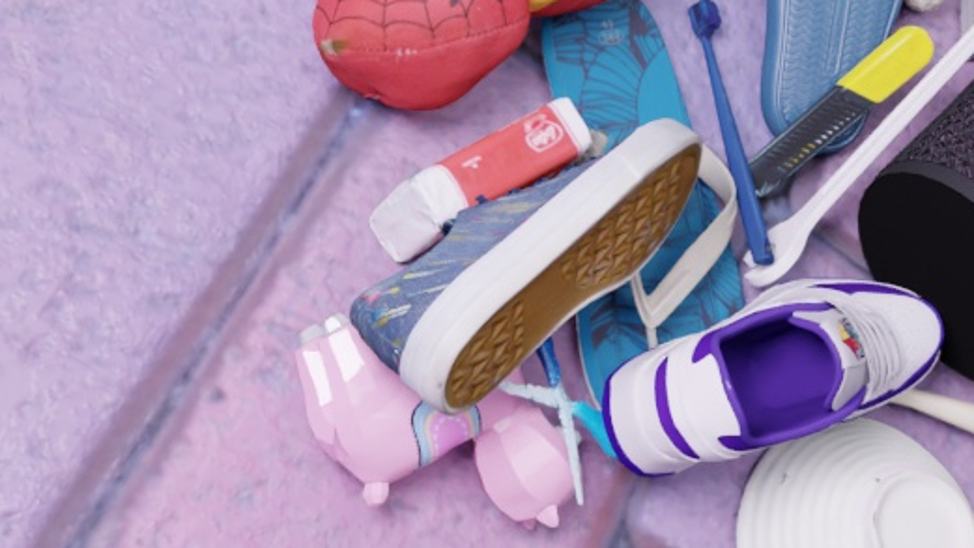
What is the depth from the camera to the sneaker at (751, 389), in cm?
97.6
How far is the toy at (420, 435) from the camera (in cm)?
91.7
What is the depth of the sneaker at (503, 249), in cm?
90.2
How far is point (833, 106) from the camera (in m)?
1.091
